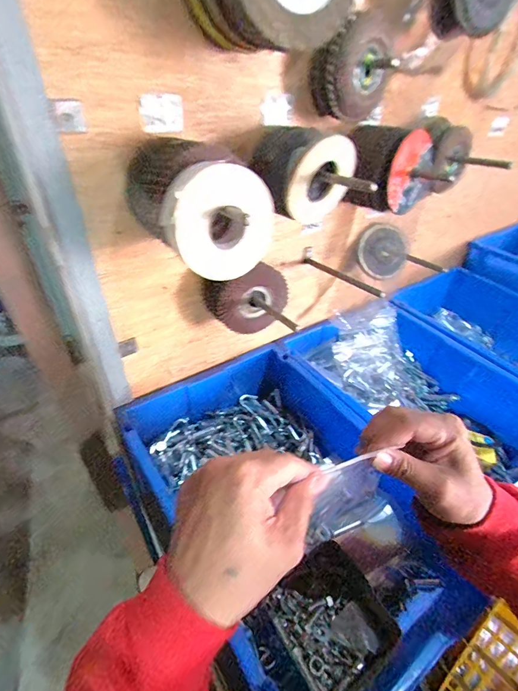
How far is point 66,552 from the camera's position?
153.8 cm

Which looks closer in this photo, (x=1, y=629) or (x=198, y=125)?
(x=198, y=125)

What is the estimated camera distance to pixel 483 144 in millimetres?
763

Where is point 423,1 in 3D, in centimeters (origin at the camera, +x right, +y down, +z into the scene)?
(19.1, -40.1, 41.0)

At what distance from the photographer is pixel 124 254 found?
0.400 meters

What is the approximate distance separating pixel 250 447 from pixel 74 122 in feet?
1.595

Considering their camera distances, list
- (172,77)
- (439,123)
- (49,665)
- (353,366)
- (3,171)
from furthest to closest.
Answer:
(49,665) → (353,366) → (439,123) → (172,77) → (3,171)

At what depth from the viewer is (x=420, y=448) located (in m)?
0.299

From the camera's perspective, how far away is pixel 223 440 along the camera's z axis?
1.899ft

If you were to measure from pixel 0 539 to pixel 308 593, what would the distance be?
1563 mm

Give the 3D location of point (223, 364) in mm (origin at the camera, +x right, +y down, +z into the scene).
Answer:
(-62, 32, 604)

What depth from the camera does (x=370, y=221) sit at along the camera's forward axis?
24.89 inches

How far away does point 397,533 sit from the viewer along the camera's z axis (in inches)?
17.99

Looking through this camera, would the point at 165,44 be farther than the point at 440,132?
No

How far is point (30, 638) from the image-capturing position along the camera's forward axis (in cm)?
127.1

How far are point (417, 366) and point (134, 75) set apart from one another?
0.655 m

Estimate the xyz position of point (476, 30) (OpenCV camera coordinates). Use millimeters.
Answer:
(238, -347, 387)

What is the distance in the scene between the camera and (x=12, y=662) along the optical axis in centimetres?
118.7

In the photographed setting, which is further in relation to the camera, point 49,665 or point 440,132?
point 49,665

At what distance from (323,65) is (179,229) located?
0.262 metres

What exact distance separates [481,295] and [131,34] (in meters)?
0.843

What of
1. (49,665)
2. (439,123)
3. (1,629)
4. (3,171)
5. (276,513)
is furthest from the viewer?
(1,629)

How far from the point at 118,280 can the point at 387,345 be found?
0.518 metres
